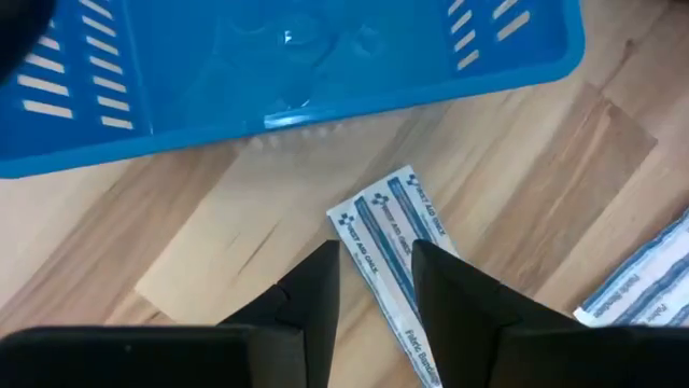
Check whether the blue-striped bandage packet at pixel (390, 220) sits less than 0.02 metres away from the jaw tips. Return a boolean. False
